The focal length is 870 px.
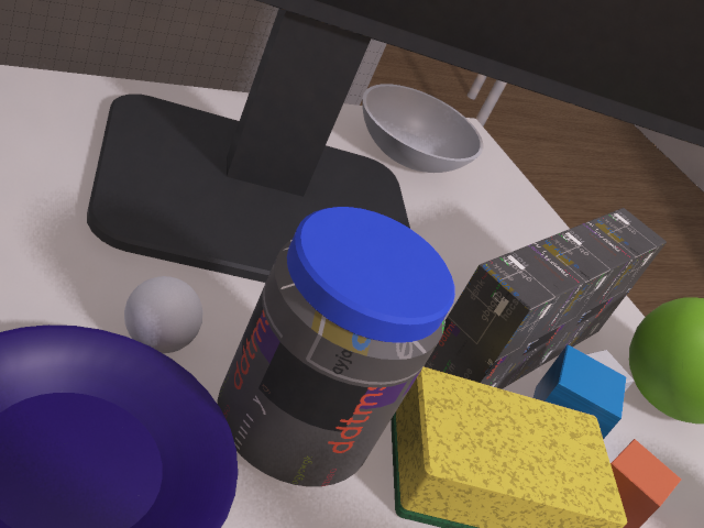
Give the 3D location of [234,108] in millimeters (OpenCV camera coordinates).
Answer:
(-91, -121, 681)

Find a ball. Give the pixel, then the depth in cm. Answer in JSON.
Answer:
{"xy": [163, 314], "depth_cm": 43.2}

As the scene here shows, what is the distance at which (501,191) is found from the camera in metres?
0.744

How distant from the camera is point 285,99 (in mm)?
554

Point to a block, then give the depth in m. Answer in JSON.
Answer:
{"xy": [641, 483], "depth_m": 0.473}

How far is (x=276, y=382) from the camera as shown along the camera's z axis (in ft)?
1.275

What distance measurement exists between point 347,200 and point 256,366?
24.6cm

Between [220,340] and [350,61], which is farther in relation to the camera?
[350,61]

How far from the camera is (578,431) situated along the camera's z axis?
477 millimetres

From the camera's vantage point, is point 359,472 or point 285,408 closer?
point 285,408

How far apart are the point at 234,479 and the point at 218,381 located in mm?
75

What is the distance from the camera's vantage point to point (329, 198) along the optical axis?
0.615m

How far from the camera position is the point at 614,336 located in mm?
638

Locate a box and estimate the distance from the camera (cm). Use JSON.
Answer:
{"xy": [542, 299], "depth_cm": 47.0}

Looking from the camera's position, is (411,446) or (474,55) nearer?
(411,446)

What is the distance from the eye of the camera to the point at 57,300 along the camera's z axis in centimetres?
45.9

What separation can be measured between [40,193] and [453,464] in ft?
0.949

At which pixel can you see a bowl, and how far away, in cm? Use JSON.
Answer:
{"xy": [419, 129], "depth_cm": 75.8}

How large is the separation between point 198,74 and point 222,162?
344 mm

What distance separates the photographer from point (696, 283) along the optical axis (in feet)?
7.673

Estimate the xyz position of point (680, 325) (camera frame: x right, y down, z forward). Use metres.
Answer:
(0.208, 0.039, 0.552)
